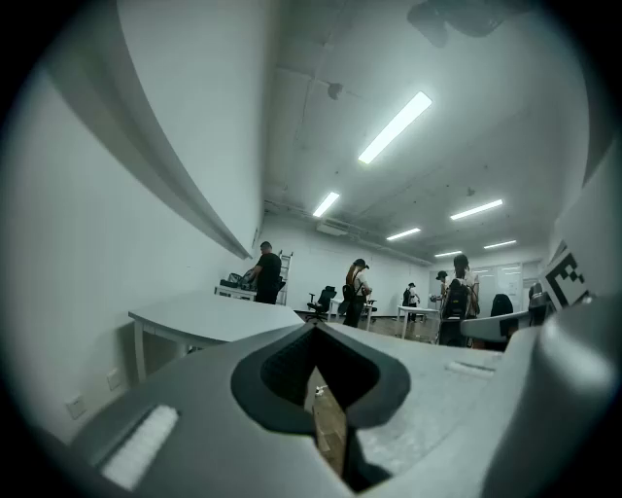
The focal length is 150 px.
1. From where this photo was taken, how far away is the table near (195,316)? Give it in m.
0.64 metres
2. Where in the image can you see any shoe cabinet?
Shoe cabinet not found
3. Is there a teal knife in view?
No
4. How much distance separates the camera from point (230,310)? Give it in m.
0.95 metres
